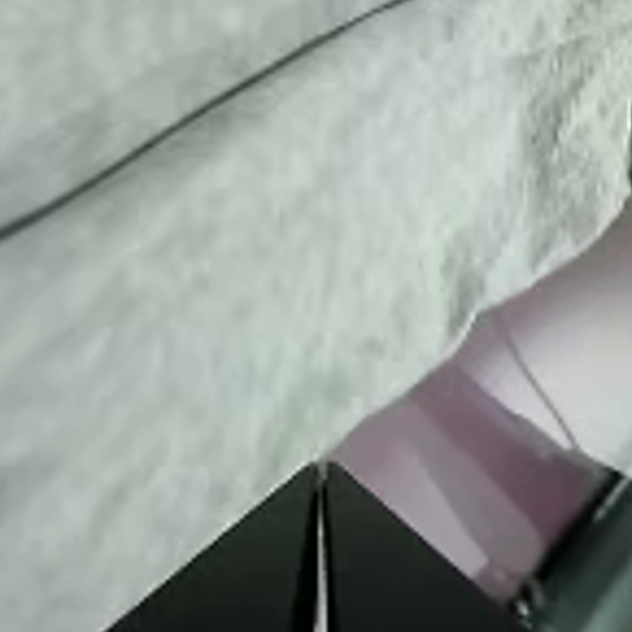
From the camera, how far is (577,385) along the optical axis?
47.5 centimetres

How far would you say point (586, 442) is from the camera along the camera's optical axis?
504 mm

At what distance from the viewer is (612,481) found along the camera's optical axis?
0.546m

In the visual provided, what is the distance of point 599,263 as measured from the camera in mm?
456

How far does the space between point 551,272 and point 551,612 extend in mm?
196

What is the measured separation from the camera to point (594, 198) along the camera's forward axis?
41.9 centimetres

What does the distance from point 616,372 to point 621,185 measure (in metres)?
0.112

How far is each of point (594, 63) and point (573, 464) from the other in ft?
0.649

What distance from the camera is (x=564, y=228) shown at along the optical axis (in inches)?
16.08

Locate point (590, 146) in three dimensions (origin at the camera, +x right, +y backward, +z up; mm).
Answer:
(107, -408, 66)

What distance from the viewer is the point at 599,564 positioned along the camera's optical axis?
0.543 metres

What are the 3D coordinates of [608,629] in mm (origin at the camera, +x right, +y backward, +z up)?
(153, -544, -164)

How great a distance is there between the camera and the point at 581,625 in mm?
524

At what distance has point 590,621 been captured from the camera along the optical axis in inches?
20.80

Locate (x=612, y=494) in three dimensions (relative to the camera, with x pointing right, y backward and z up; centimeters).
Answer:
(15.6, -55.0, -9.4)
